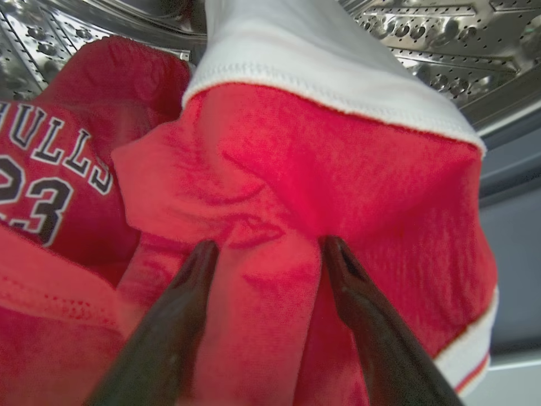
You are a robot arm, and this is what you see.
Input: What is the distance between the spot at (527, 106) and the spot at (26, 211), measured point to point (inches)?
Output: About 7.7 inches
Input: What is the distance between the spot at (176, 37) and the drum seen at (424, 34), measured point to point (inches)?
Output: About 10.6 inches
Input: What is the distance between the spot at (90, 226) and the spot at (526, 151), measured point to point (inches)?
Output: About 6.9 inches
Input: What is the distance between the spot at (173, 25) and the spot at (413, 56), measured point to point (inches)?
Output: About 10.5 inches
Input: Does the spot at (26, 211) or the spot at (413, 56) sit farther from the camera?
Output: The spot at (413, 56)
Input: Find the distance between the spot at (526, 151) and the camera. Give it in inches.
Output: About 3.8 inches
